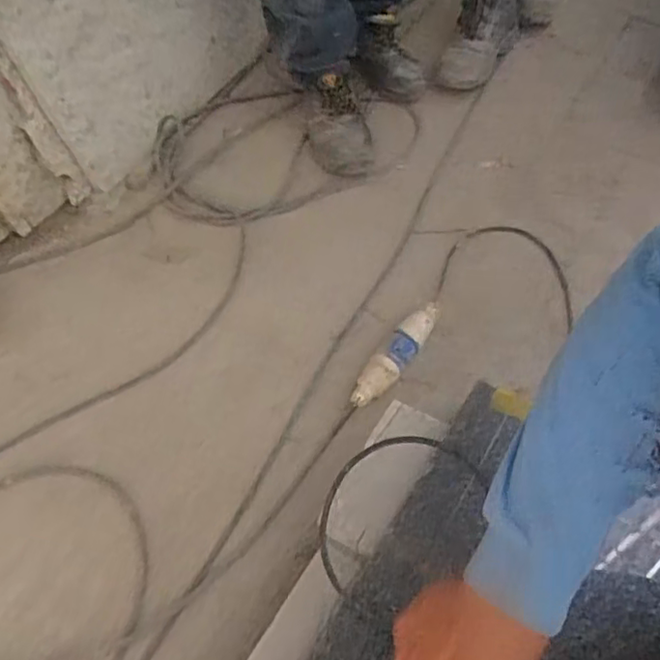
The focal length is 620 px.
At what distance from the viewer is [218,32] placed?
1345 mm

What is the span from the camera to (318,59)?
117.9 centimetres

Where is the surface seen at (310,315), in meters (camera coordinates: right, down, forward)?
(-0.027, -0.023, 1.030)

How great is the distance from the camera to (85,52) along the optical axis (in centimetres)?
108.0

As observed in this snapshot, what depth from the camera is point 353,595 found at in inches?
22.48

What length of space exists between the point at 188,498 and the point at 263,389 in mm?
188

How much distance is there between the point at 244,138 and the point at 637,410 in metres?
1.097

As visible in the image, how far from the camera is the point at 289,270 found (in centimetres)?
106.0

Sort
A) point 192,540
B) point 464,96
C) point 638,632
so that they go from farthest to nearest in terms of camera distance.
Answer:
1. point 464,96
2. point 192,540
3. point 638,632

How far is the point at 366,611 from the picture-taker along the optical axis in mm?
561

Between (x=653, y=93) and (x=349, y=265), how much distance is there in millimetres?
836

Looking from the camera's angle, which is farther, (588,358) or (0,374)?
(0,374)

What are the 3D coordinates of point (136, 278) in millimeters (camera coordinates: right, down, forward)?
(-318, -84, 1090)

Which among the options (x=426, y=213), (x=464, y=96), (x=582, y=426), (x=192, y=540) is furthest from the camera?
(x=464, y=96)

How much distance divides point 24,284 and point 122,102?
366 millimetres

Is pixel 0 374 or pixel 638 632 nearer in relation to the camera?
pixel 638 632

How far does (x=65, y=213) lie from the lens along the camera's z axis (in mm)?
1175

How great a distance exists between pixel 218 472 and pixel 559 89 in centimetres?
104.7

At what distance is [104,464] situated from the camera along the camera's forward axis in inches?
34.49

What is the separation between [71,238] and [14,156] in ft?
0.491

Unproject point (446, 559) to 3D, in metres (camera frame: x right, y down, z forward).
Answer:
(0.114, 0.222, 0.582)

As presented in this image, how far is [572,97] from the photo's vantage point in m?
1.287

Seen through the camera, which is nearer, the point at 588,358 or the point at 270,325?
the point at 588,358
